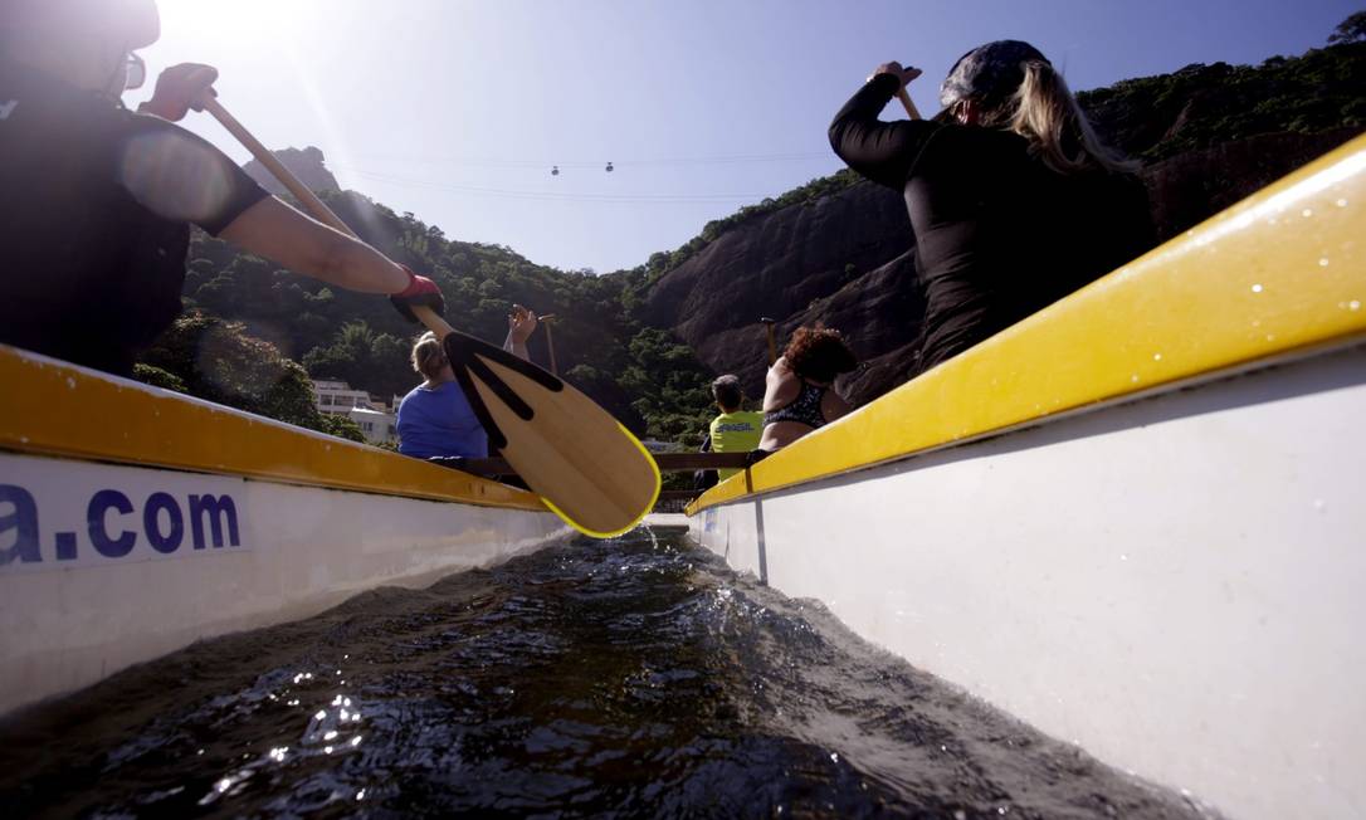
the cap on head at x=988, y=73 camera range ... 159 centimeters
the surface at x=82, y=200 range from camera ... 129 centimeters
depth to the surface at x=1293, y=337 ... 77 centimeters
